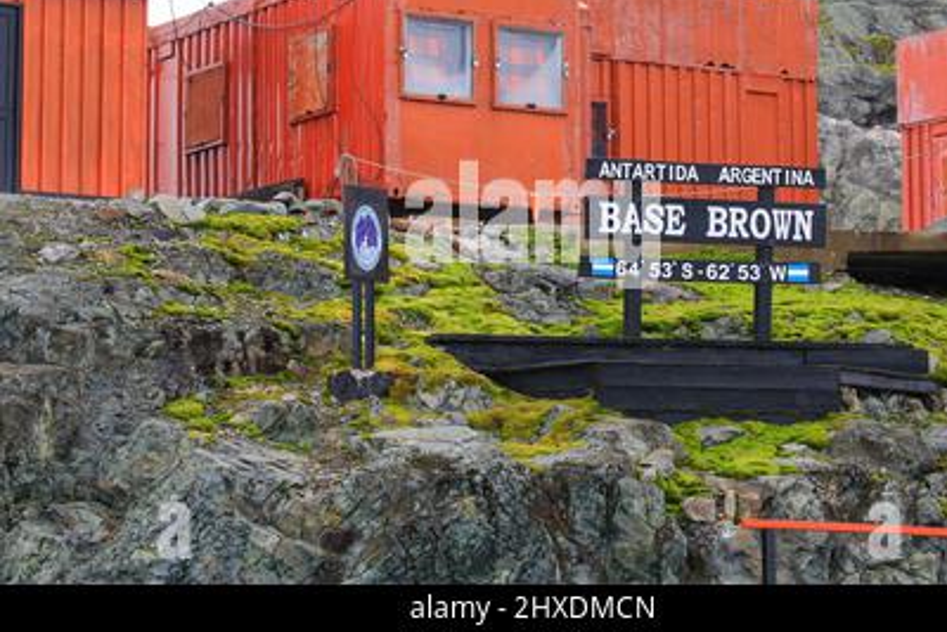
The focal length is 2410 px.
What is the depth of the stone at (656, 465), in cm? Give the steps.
Edges: (638, 464), (675, 464)
Real span ≈ 28.6 cm
Apparent span = 675 - 638 = 37 px
Depth = focal length × real span / apparent span = 2410 × 28.6 / 37 = 1862.9 cm
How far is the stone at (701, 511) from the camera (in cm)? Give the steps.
Edges: (682, 509), (717, 509)
Real span ≈ 25.8 cm
Apparent span = 717 - 682 = 35 px
Depth = focal length × real span / apparent span = 2410 × 25.8 / 35 = 1776.5 cm
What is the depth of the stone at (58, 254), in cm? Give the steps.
Edges: (37, 257), (78, 250)
Real span ≈ 35.3 cm
Apparent span = √((78 - 37)² + (257 - 250)²) = 42 px
Depth = focal length × real span / apparent span = 2410 × 35.3 / 42 = 2025.5 cm
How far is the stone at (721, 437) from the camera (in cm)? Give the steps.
Edges: (699, 440), (744, 431)
Real span ≈ 37.4 cm
Apparent span = √((744 - 699)² + (440 - 431)²) = 46 px
Depth = focal length × real span / apparent span = 2410 × 37.4 / 46 = 1959.4 cm
